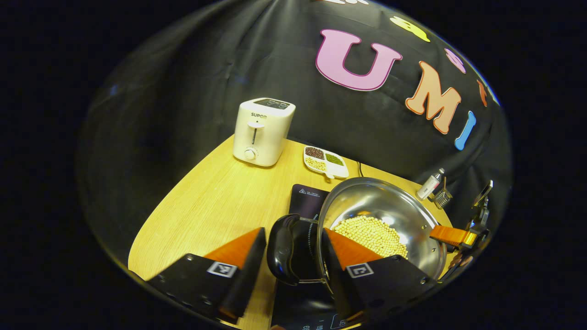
the divided snack dish at (326, 162) to the wooden table at (216, 201) dist = 36 cm
nearer of the surface at (221, 65) and the wooden table at (216, 201) = the wooden table at (216, 201)
farther one between the divided snack dish at (326, 162) and the dark induction cooktop at (308, 200) = the divided snack dish
z offset the surface at (384, 149) from the surface at (329, 177) = 13 cm
lens-to-surface at (214, 239) distance = 16 cm
depth at the pot at (394, 215) = 22 cm
